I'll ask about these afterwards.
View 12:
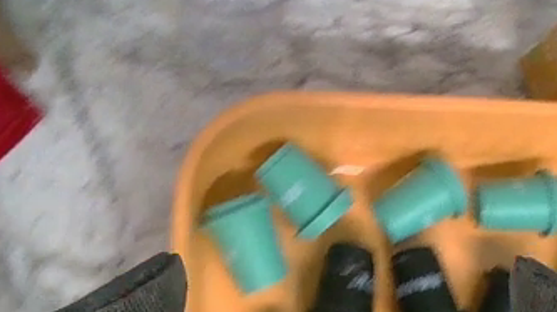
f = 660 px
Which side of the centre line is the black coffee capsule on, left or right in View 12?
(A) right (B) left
A
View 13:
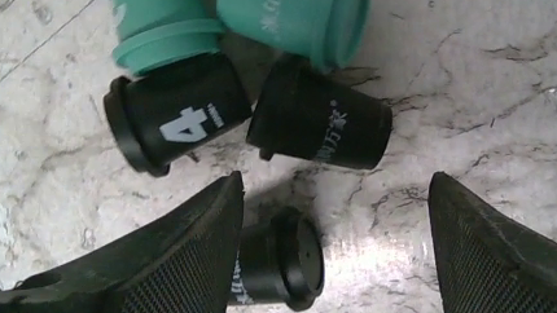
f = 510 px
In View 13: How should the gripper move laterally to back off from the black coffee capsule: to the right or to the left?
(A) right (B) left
A
